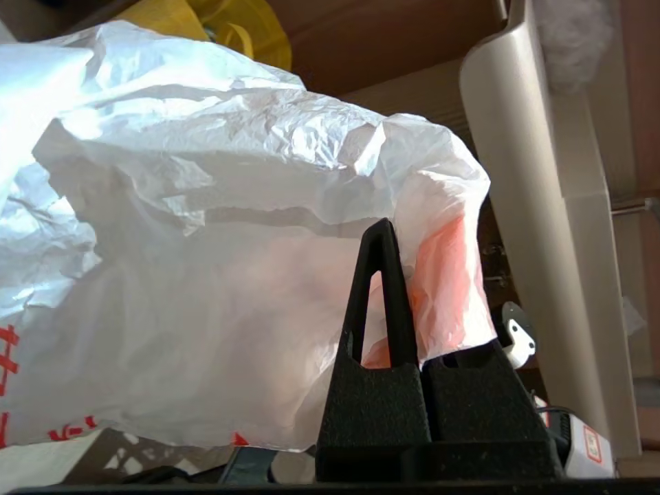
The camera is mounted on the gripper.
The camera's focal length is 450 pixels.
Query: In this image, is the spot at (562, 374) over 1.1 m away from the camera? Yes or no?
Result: No
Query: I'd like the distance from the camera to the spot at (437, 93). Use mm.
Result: 652
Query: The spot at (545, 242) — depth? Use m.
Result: 0.518
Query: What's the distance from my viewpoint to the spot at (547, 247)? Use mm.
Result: 522
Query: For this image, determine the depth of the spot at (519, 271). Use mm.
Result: 558
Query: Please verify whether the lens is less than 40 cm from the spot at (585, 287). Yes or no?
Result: No
